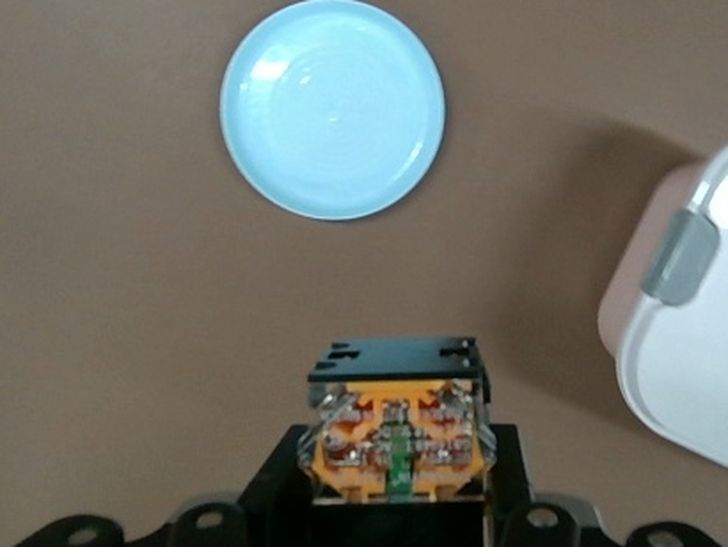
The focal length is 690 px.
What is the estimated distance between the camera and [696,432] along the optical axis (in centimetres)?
47.9

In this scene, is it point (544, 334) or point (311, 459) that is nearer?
point (311, 459)

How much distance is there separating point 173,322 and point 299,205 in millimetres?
154

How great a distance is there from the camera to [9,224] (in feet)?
2.04

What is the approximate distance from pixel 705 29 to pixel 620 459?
40.7 centimetres

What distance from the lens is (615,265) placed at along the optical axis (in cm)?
61.4

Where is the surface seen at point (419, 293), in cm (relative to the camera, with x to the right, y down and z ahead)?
(5.1, 1.8, 62.3)

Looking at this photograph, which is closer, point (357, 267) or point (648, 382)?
point (648, 382)

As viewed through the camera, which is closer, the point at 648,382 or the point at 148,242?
the point at 648,382

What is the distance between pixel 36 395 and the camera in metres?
0.65

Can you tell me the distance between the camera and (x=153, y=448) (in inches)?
25.70

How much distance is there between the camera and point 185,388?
64.3 centimetres

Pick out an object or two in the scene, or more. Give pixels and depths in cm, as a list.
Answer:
- switch (400, 436): 13.6 cm

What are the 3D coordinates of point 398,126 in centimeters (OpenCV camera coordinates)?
(3.1, -12.8, 59.3)

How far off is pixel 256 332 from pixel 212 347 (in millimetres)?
41

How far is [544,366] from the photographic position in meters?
0.63

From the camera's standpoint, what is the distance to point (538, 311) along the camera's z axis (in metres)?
0.62

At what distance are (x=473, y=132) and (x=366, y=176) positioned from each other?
0.10 m
